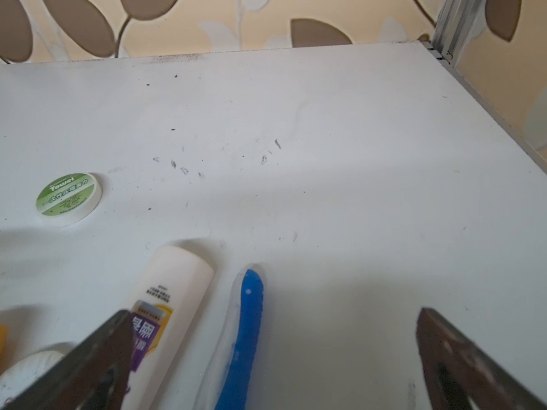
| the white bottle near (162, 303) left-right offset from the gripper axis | Left 0.068 metres. |
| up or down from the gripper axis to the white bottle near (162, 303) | Down. |
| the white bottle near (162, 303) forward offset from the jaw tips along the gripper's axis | 0.058 metres. |
